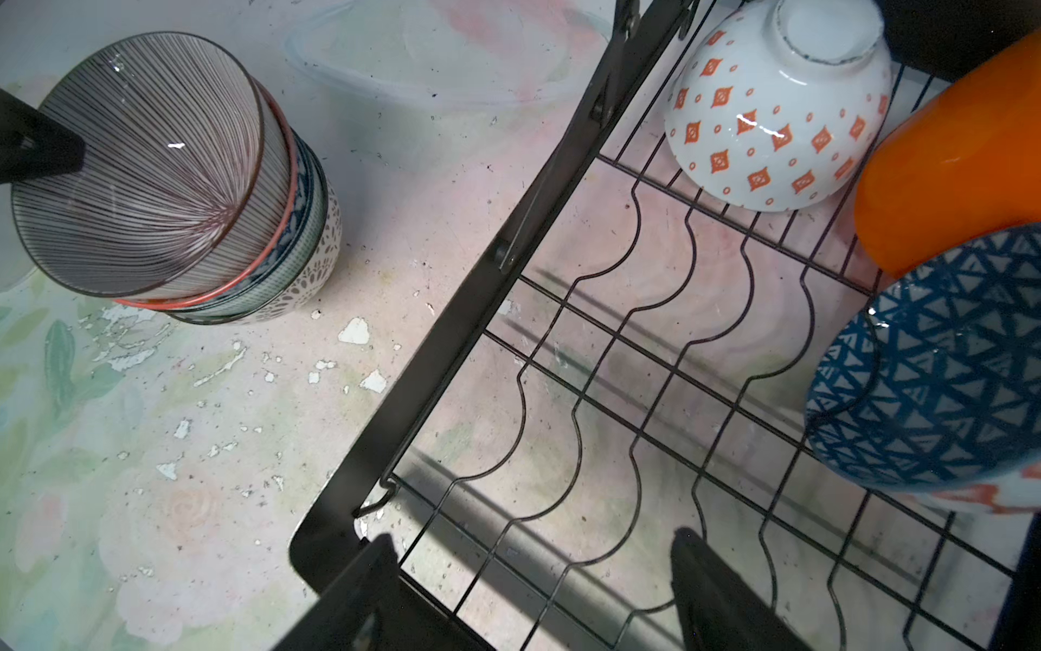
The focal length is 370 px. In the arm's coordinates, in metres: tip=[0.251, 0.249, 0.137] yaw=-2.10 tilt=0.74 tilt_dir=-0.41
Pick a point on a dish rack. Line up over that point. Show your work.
Dish rack: pixel (587, 416)
Where the gripper would land: (549, 492)
Error right in the image ≈ 0.024 m
Error up in the image ≈ 0.040 m
Image right, in the arm's axes = (cos(yaw), sin(yaw)) = (cos(-2.10), sin(-2.10)) = (-0.505, -0.863)
Image up, in the arm's axes = (-sin(yaw), cos(yaw)) = (0.863, -0.505)
Move = error right × image right + error up × image up = 0.024 × (-0.505, -0.863) + 0.040 × (0.863, -0.505) = (0.022, -0.041) m
New position = tip + move = (0.251, 0.249) + (0.022, -0.041) = (0.273, 0.208) m
Distance to move = √(0.022² + (-0.041)²) = 0.047 m
Lined up already (within 0.02 m)? 0.047 ≥ 0.02, so no
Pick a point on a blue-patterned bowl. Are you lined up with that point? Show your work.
Blue-patterned bowl: pixel (923, 405)
Where the gripper would land: (549, 492)
Error right in the image ≈ 0.191 m
Error up in the image ≈ 0.041 m
Image right, in the arm's axes = (cos(yaw), sin(yaw)) = (cos(-2.10), sin(-2.10)) = (-0.505, -0.863)
Image up, in the arm's axes = (-sin(yaw), cos(yaw)) = (0.863, -0.505)
Move = error right × image right + error up × image up = 0.191 × (-0.505, -0.863) + 0.041 × (0.863, -0.505) = (-0.061, -0.186) m
New position = tip + move = (0.251, 0.249) + (-0.061, -0.186) = (0.190, 0.063) m
Distance to move = √((-0.061)² + (-0.186)²) = 0.196 m
Lined up (within 0.02 m)? 0.196 ≥ 0.02, so no
